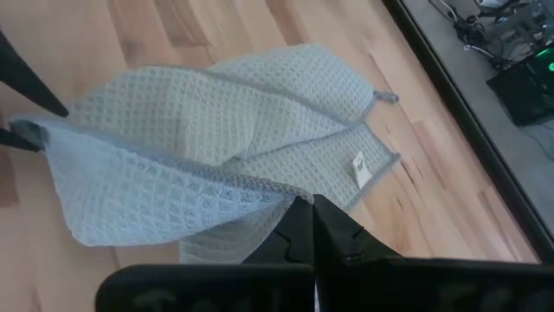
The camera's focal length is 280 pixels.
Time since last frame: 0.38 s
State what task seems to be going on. A cloth seems to be being folded or spread out on a wooden surface.
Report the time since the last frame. The time since the last frame is 0.38 s.
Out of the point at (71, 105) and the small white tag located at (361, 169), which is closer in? point at (71, 105)
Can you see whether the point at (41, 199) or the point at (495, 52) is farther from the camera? point at (495, 52)
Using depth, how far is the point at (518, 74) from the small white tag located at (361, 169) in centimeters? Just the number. 268.5
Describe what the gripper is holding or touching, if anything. The gripper is holding the edge of a pale grey-blue waffle-textured cloth.
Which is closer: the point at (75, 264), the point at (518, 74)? point at (75, 264)
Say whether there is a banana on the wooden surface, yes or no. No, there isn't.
